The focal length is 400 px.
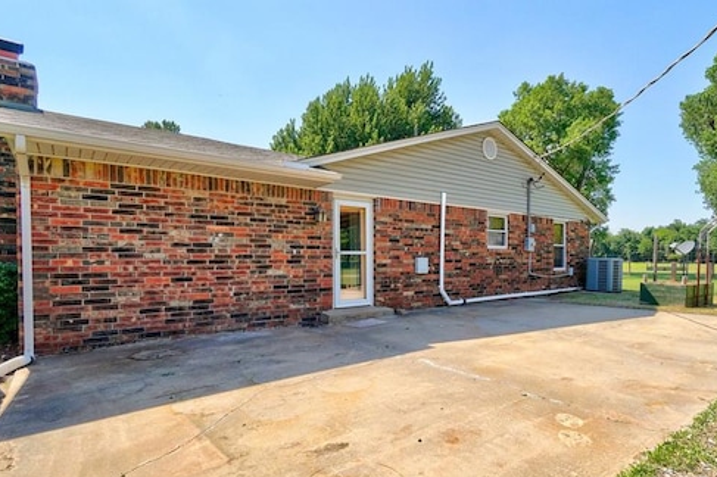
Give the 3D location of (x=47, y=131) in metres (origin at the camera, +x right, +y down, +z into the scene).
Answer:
(-3.40, -1.15, 4.72)

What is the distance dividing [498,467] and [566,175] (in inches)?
1077

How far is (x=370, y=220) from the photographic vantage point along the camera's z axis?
8108 millimetres

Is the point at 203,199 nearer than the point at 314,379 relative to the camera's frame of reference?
No

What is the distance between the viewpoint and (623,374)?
3910 mm

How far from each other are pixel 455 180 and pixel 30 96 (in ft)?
26.8

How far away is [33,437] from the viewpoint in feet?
9.10

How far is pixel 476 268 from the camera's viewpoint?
386 inches

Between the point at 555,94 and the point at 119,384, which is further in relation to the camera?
the point at 555,94

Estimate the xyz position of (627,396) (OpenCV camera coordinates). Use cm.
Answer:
(236, 139, 328)

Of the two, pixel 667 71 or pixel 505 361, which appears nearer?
pixel 505 361

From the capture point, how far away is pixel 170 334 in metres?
5.77

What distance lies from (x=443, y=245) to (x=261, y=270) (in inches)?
173

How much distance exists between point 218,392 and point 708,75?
33.8 meters

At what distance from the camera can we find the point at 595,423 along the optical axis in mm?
2758

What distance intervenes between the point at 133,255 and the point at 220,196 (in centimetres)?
146

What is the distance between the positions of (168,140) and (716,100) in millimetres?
32423

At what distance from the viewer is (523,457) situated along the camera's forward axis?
2300 mm

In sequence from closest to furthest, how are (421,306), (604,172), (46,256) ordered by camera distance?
(46,256)
(421,306)
(604,172)

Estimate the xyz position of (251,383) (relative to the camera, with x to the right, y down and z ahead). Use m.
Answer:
(-1.01, 1.39, 3.80)

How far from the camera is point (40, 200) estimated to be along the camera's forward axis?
5.16 metres

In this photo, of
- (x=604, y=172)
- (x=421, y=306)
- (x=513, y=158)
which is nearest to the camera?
(x=421, y=306)

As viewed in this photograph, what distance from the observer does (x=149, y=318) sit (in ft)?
18.6
